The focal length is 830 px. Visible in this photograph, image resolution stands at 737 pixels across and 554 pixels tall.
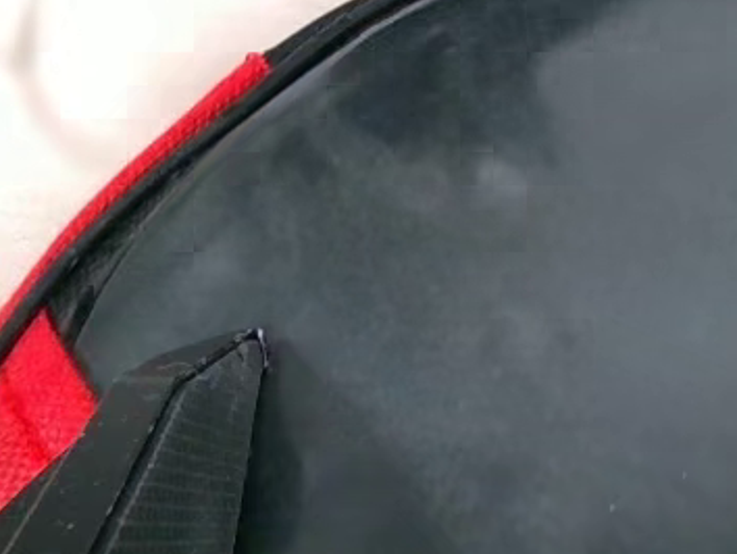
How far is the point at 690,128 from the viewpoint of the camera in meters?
0.114

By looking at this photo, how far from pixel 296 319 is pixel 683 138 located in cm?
6.0

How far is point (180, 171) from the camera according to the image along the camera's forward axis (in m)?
0.113

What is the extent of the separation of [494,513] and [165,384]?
4.1 centimetres

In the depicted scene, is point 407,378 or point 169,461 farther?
point 407,378

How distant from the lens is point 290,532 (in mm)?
95

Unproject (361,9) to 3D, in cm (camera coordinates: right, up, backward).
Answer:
(-0.1, 3.9, -12.1)

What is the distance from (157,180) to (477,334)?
47mm

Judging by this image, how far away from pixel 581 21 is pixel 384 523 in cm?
7.7

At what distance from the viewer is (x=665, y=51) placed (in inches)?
4.65

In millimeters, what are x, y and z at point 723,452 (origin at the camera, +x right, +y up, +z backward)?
(43, -22, -97)

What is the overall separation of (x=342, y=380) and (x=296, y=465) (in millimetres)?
12

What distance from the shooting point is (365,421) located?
0.331ft

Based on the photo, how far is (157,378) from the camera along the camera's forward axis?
82 mm

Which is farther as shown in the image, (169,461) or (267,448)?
(267,448)

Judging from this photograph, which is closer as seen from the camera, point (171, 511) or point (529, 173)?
point (171, 511)

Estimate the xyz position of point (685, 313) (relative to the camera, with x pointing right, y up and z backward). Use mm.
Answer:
(42, -5, -104)

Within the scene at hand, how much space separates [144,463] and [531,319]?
5.4cm

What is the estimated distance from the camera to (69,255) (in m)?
0.108

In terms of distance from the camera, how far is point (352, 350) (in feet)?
0.343

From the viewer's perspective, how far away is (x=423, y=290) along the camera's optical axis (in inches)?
4.24
